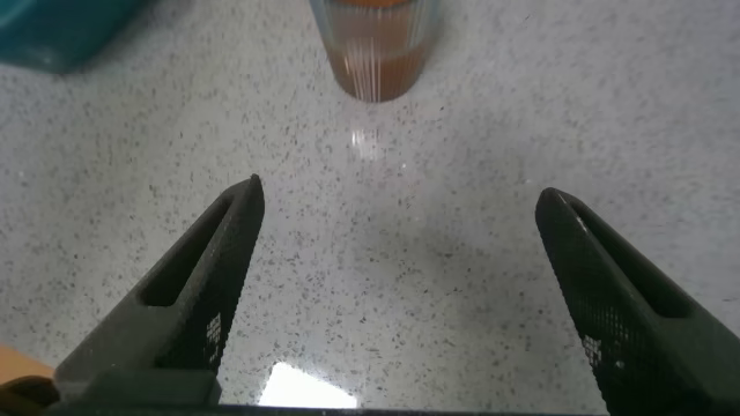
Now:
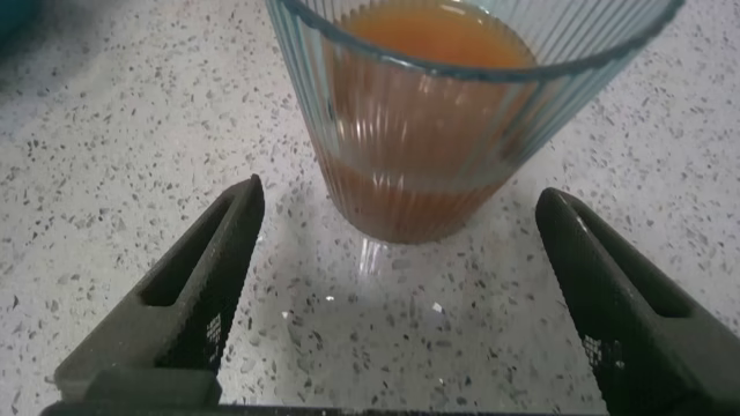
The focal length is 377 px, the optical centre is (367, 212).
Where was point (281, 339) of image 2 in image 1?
[312, 149]
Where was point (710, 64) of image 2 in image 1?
out of view
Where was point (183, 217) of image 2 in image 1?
[257, 92]
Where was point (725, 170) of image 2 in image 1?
[570, 58]
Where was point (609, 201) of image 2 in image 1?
[495, 78]
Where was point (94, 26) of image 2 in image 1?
out of view
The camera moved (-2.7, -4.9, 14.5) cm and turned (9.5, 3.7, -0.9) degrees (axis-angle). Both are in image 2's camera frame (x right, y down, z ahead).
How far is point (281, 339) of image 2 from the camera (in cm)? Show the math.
Same point in image 1: (312, 149)
Lens distortion: small
Without the rotation = (312, 149) rotated by (-9.5, -3.7, 0.9) degrees = (288, 211)
Parallax in y = 211 − 339 = -128 px
Pixels from centre = 211 − 212 = -1 px
Depth = (focal length × move down − pixels from centre × move ahead) ÷ parallax = (377 × (-4.9) − (-1) × 14.5) ÷ (-128) = (-1847.3 − (-14.5)) ÷ (-128) = -1832.8 ÷ (-128) = 14.3 cm
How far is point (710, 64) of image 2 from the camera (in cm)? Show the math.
Same point in image 1: out of view, so can't triangulate
Depth by eye ≈ 20.3 cm
